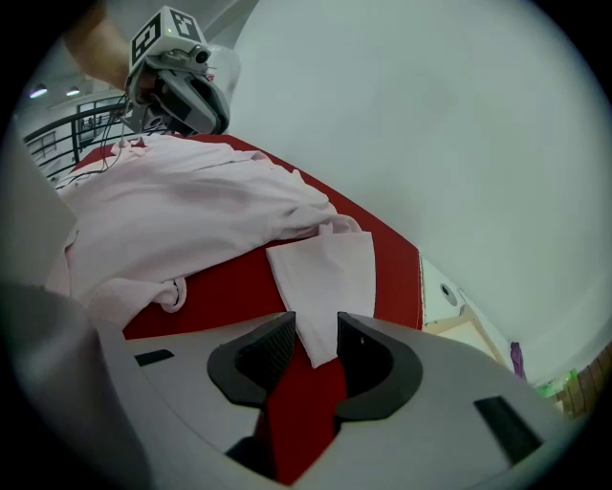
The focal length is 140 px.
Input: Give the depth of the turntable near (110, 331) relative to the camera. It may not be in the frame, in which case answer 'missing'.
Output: missing
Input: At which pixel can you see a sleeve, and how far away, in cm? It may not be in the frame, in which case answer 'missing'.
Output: (325, 268), 17.2cm
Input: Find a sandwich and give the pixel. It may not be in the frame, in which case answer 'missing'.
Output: missing
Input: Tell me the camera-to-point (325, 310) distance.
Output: Approx. 13.4cm
